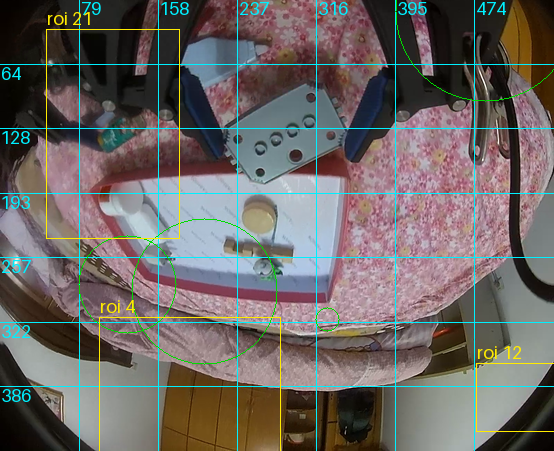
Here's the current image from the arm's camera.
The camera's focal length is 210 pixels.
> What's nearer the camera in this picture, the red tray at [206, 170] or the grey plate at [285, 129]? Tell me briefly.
The grey plate is closer to the camera.
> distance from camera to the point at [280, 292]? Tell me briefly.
Close to 254 mm.
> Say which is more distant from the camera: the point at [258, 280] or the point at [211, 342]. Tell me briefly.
My answer is the point at [211, 342].
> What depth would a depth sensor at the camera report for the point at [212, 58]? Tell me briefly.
That's 109 mm.
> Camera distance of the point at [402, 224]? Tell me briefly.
Around 190 mm.
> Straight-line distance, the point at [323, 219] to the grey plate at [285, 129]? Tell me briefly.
My estimate is 110 mm.
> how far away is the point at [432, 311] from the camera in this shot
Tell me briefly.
The camera is 349 mm from the point at [432, 311].
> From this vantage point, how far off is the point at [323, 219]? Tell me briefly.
197 mm.
